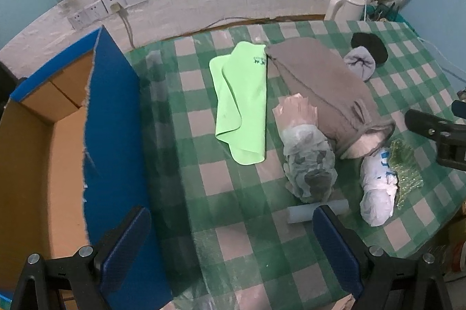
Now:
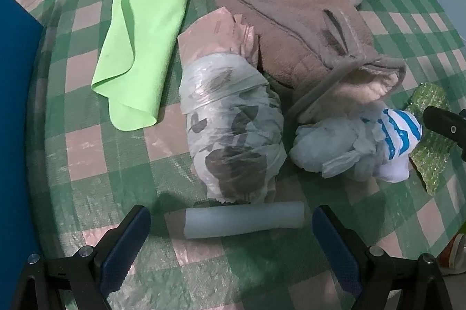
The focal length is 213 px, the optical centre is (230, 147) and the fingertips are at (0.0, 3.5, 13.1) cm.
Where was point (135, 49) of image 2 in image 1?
[240, 112]
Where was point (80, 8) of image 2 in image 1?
[182, 71]
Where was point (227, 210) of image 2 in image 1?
[310, 205]
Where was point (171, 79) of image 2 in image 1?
[267, 134]
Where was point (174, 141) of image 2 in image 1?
[274, 171]
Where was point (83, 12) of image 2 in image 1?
[186, 76]
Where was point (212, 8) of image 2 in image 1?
[284, 88]
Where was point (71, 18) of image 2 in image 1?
[177, 79]
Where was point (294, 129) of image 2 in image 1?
[336, 163]
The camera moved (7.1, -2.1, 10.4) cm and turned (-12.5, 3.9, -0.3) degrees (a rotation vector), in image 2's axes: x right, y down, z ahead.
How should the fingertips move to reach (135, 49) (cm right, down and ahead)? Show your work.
Match in image 1: (240, 112)
Lens distortion: too large to triangulate
Depth ≈ 14.2 cm
Right of the camera ≈ -7.5 cm
Down from the camera ≈ -7.7 cm
Offset = (right, down, depth) − fingertips = (-7.5, -7.7, 14.2) − (0.0, 3.5, 13.1) = (-7.5, -11.2, 1.1) cm
Would the fingertips close on that exact spot? no
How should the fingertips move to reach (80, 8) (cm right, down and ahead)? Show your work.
Match in image 1: (182, 71)
Lens distortion: too large to triangulate
Depth ≈ 14.2 cm
Right of the camera ≈ -15.5 cm
Down from the camera ≈ -14.4 cm
Offset = (right, down, depth) − fingertips = (-15.5, -14.4, 14.2) − (0.0, 3.5, 13.1) = (-15.5, -17.9, 1.1) cm
Would the fingertips close on that exact spot? no
